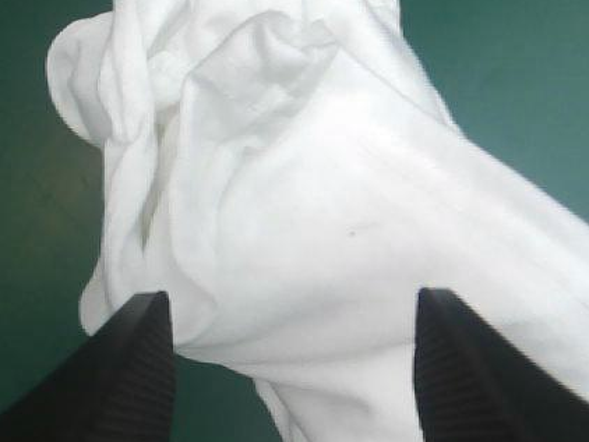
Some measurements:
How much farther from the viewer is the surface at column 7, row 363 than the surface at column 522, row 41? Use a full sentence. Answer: Subtracting the depth of the surface at column 522, row 41 from that of the surface at column 7, row 363 gives 3.9 centimetres.
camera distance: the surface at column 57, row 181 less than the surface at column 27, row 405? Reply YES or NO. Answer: NO
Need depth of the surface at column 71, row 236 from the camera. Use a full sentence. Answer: Seen from the camera, the surface at column 71, row 236 lies at a depth of 28.3 centimetres.
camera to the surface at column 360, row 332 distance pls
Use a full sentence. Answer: The distance between the lens and the surface at column 360, row 332 is 21.1 centimetres.
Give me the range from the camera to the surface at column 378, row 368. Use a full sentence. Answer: The z-distance from the camera to the surface at column 378, row 368 is 21.2 centimetres.
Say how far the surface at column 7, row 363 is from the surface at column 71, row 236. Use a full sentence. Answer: distance from the surface at column 7, row 363 to the surface at column 71, row 236 is roughly 5.8 centimetres
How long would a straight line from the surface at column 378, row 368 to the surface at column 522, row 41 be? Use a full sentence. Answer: In the real scene, the surface at column 378, row 368 and the surface at column 522, row 41 are separated by 12.9 centimetres, point to point.
